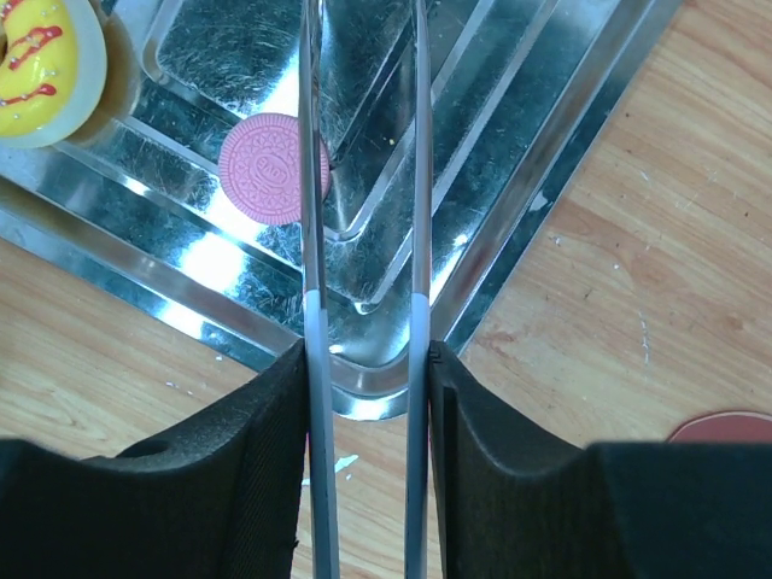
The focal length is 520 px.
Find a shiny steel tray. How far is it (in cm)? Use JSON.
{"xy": [109, 202], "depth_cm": 21.8}
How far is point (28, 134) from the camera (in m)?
0.19
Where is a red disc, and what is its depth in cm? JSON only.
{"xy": [726, 427], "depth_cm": 24.7}
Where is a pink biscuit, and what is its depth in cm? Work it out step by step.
Pixel: (257, 165)
Edge pixels: (257, 115), (260, 222)
Size in the image = √((260 − 257)² + (222 − 115)²) = 107 px
Real size ≈ 4.3 cm
Distance from the camera = focal length × real size ÷ size in the image = 520 × 4.3 ÷ 107 = 20.9 cm
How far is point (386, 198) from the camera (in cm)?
22.1
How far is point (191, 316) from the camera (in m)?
0.22
